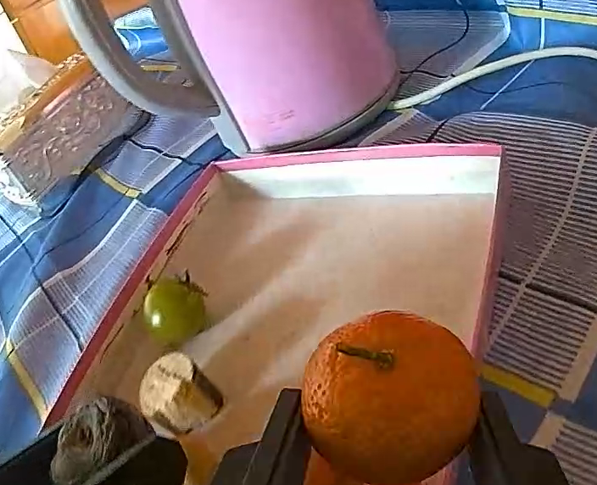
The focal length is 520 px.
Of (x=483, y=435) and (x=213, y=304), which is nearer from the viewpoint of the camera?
(x=483, y=435)

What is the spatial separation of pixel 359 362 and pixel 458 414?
2.2cm

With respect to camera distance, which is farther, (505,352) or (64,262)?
(64,262)

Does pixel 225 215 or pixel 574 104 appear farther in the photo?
pixel 225 215

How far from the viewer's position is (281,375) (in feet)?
0.746

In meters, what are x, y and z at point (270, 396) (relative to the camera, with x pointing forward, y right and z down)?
(0.221, -0.013, 0.067)

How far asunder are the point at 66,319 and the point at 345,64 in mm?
251

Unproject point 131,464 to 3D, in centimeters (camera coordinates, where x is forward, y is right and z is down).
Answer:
(13.1, -4.8, 6.0)

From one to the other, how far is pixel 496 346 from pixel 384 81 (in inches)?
8.30

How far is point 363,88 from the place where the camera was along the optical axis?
331mm

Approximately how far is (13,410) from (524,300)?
0.980 feet

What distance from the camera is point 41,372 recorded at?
0.301m

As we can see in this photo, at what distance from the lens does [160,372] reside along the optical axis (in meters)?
0.222

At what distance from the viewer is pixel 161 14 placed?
296 millimetres

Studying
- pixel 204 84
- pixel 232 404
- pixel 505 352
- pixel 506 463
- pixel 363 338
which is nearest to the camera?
pixel 506 463

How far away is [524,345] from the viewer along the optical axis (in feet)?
0.640

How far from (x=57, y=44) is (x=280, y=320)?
1.158 metres

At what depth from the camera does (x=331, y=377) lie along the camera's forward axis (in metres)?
0.099

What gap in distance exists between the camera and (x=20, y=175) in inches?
17.55

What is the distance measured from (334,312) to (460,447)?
14.9cm

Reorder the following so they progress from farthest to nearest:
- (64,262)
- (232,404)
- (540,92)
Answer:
(64,262), (540,92), (232,404)

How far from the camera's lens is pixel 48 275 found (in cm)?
37.0

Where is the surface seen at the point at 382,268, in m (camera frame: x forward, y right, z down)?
(0.248, 0.040, 0.012)
